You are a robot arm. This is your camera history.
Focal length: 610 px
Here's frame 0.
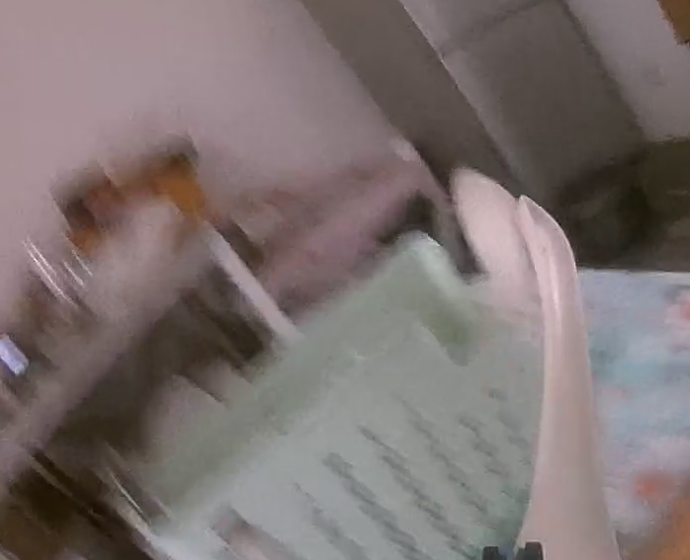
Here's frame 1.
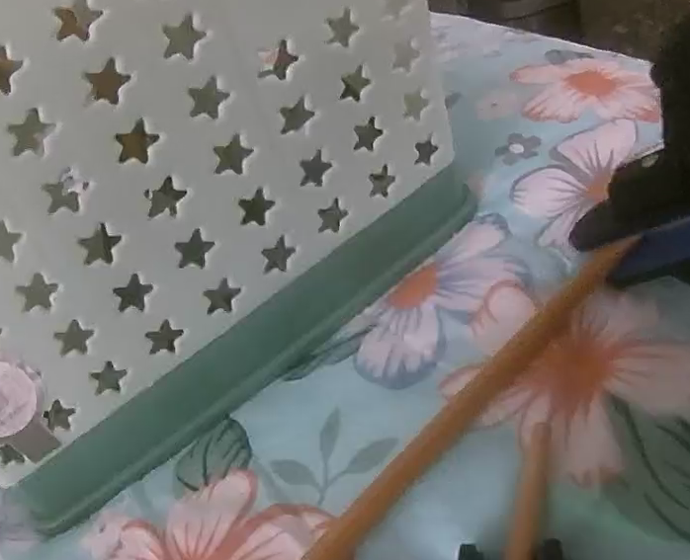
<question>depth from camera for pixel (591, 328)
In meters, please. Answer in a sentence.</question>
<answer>From the look of it, pixel (591, 328) is 0.14 m from the camera.</answer>
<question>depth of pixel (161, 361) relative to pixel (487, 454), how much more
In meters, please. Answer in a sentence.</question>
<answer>Behind pixel (487, 454), at a greater camera distance, sits pixel (161, 361), by 0.03 m.</answer>
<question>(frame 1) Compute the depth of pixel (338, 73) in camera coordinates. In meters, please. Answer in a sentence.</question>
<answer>The distance between the camera and pixel (338, 73) comes out to 0.15 m.</answer>
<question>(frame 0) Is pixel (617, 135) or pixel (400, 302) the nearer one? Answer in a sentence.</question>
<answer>Measured from the camera, the closer of pixel (617, 135) and pixel (400, 302) is pixel (400, 302).</answer>
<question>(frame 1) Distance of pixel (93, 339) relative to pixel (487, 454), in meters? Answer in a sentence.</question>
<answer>Pixel (487, 454) and pixel (93, 339) sit about 0.10 m from each other.</answer>
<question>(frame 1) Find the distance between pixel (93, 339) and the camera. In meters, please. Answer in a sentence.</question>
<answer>Pixel (93, 339) is at a depth of 0.14 m.</answer>
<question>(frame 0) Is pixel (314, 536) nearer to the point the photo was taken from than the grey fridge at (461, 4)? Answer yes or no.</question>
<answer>yes</answer>
